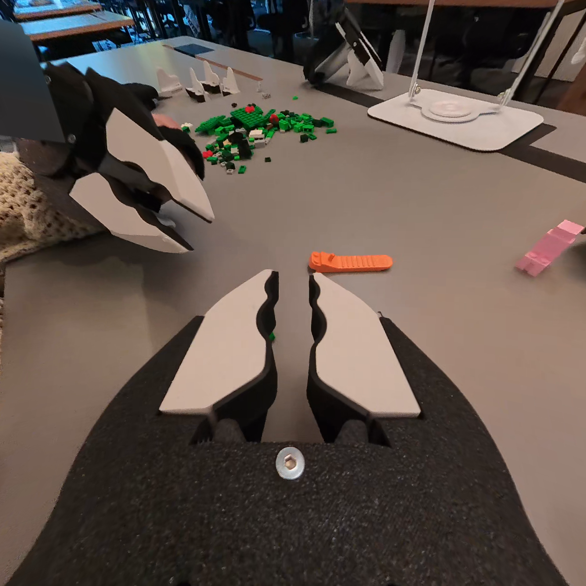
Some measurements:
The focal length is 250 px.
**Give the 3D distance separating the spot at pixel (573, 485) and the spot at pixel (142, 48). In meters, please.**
Just about 1.801 meters.

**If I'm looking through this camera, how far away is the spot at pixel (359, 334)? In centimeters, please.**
It's roughly 8.6 centimeters from the lens.

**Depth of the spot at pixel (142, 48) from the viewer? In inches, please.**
Roughly 44.9 inches.

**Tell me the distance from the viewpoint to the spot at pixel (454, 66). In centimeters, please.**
Around 252.8 centimeters.

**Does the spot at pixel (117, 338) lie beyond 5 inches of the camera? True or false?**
True

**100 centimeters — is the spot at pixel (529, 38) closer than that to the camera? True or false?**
False

